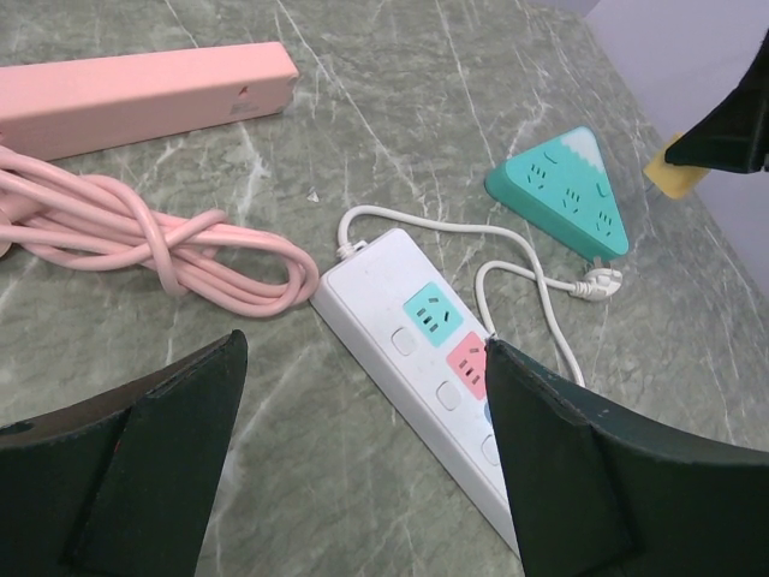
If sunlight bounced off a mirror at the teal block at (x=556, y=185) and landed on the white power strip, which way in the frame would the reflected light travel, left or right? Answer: Left
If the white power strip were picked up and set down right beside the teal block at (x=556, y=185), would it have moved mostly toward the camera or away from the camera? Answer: Away from the camera
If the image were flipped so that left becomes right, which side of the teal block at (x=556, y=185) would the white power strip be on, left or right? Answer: Right
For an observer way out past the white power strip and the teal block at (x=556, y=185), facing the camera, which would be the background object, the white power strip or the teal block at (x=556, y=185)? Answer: The white power strip
